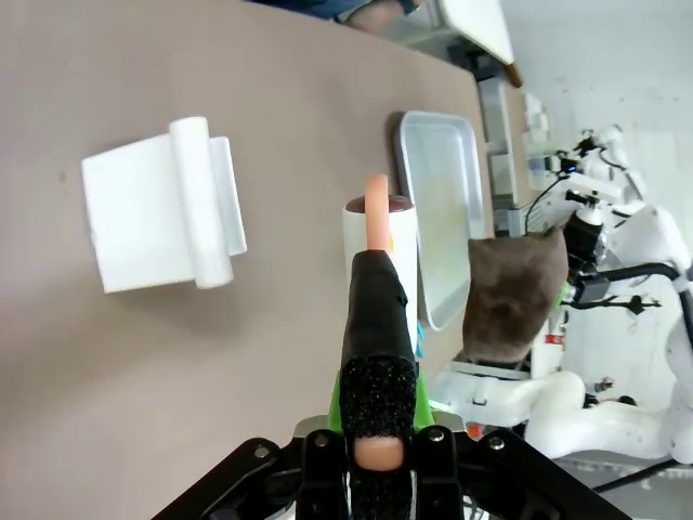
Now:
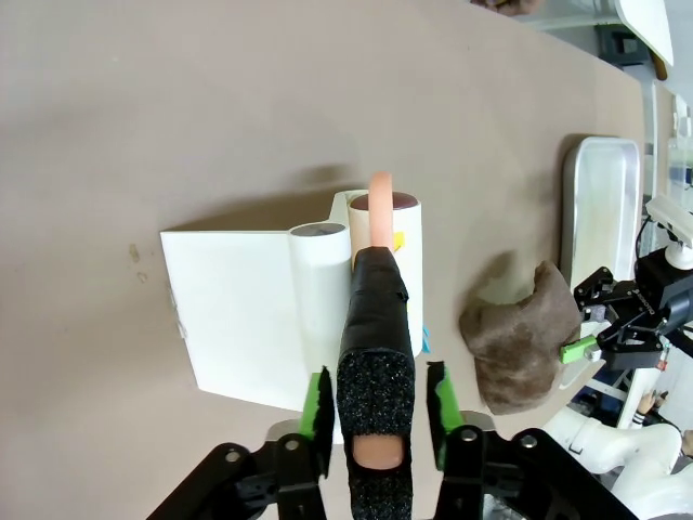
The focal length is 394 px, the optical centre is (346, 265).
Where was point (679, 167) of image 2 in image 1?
[537, 158]
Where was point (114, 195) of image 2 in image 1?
[50, 134]
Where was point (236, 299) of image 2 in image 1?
[135, 193]
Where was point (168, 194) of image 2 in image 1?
[86, 135]
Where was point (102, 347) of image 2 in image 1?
[32, 251]
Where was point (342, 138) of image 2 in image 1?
[205, 104]
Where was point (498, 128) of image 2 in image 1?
[327, 103]
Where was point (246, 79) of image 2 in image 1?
[139, 63]
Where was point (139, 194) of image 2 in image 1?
[67, 134]
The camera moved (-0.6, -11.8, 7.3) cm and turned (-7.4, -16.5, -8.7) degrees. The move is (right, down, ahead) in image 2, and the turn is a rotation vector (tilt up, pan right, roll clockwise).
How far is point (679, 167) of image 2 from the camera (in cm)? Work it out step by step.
In image 1: (537, 158)
Lens distortion: too large to triangulate
Estimated depth ≈ 134.0 cm
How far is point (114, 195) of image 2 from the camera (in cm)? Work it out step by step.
In image 1: (50, 134)
Lens distortion: too large to triangulate
Estimated depth ≈ 18.3 cm
